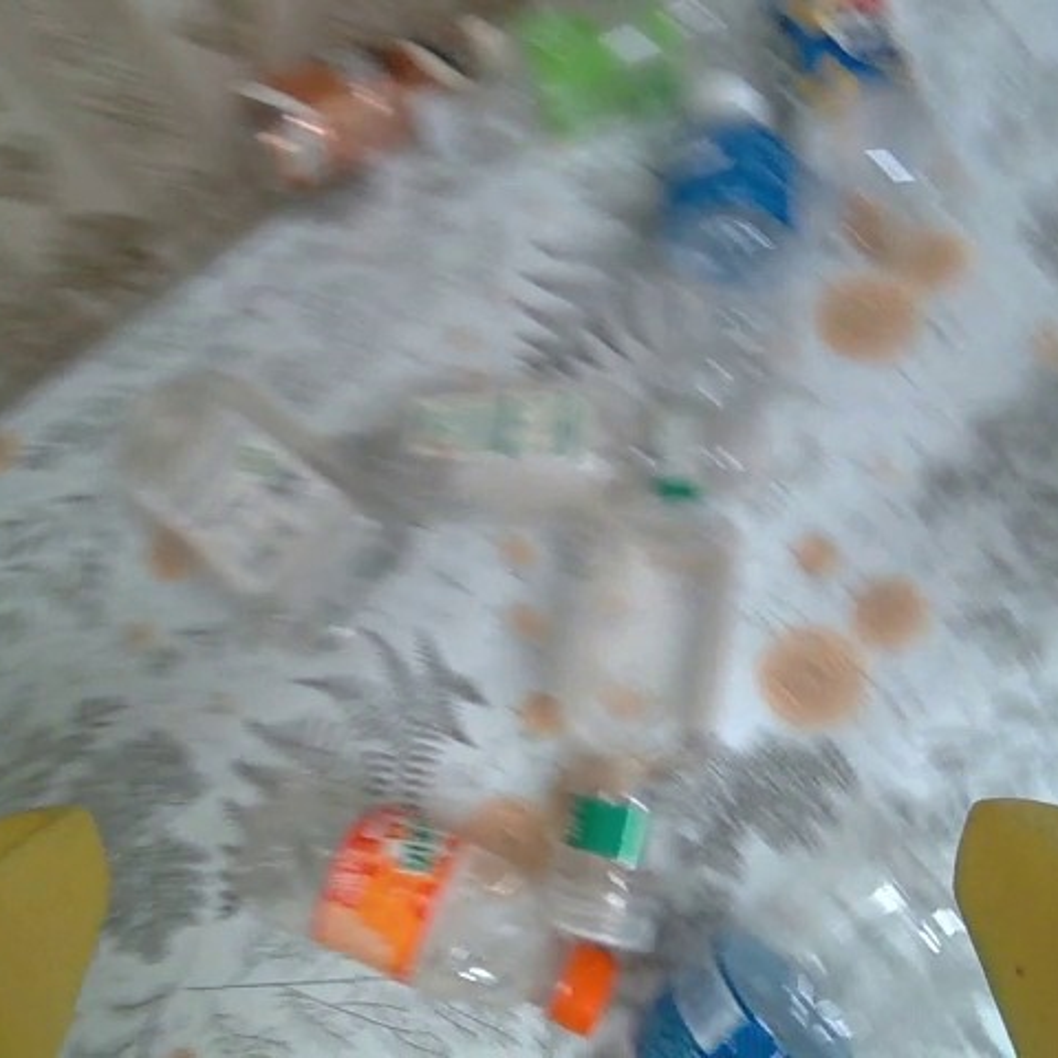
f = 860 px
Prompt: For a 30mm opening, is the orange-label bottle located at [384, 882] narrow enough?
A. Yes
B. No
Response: B.

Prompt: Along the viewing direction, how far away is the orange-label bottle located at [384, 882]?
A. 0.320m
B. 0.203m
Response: A.

